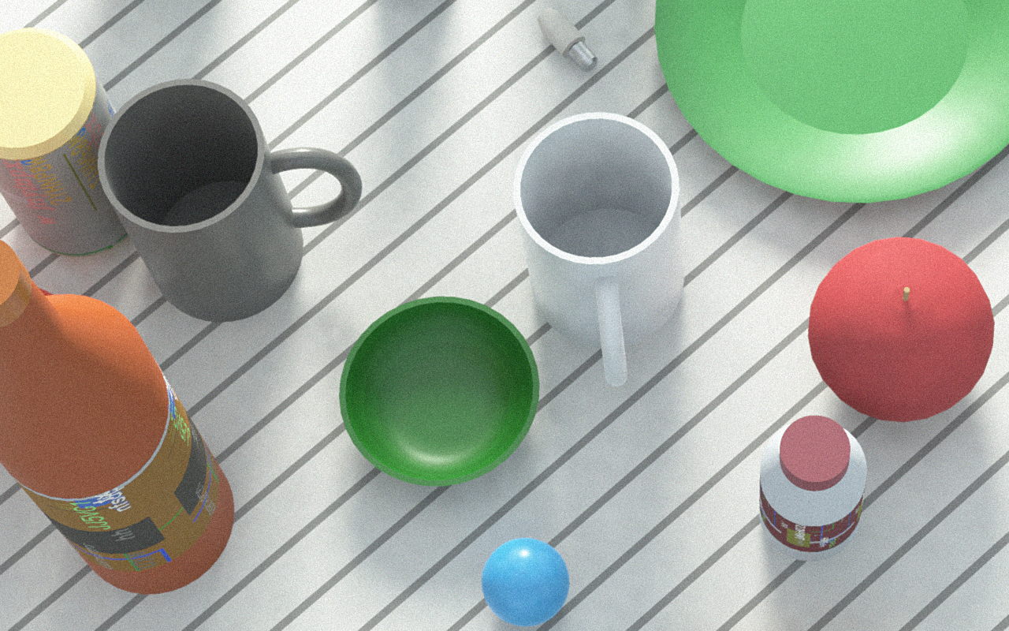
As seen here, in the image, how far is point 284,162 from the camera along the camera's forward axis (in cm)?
117.2

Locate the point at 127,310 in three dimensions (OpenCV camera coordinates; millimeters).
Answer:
(-183, -2, 1255)

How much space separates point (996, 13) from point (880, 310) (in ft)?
0.67

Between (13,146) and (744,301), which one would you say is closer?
(13,146)

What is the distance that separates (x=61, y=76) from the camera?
1.17 metres

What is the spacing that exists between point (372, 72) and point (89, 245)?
165mm

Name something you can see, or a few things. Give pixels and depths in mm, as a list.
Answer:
- ball (525, 582): 1148 mm
- bottle (812, 488): 1106 mm

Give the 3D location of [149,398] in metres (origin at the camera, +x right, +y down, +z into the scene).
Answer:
(-0.143, 0.033, 1.041)

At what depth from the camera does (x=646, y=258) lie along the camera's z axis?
1142mm

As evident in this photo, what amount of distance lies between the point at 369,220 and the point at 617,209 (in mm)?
121

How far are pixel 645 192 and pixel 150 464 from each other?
11.14 inches

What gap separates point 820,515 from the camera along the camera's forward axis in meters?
1.12

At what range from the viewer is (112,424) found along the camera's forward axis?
1.02 meters

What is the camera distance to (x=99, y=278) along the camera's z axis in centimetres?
126.3

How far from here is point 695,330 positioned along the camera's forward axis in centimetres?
122.7

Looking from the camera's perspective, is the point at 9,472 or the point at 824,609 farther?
the point at 824,609

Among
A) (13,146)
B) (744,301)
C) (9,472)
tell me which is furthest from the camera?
(744,301)

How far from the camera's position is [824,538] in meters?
1.15
